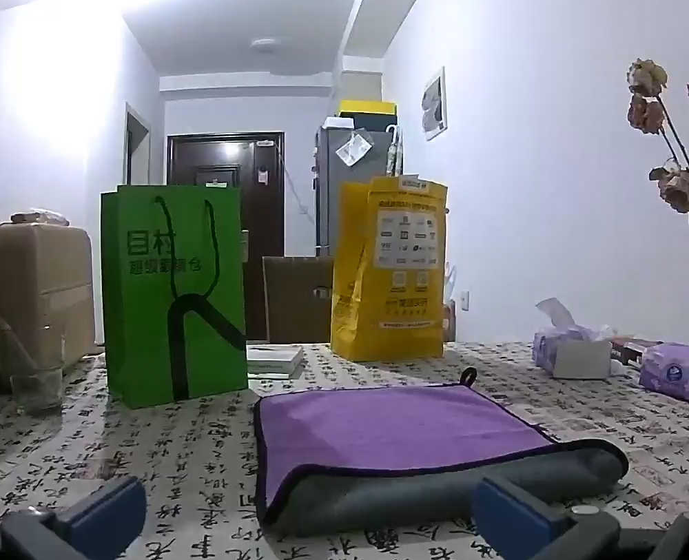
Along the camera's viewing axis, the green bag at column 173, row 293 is 60.3 centimeters out.
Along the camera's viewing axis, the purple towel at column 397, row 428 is 51.5 centimeters out.
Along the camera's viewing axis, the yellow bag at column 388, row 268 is 83.8 centimeters out.
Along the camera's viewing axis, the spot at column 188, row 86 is 468.8 centimeters out.
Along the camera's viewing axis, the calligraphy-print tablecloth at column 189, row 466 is 40.9 centimeters out.
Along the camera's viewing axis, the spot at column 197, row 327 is 62.5 centimeters out.
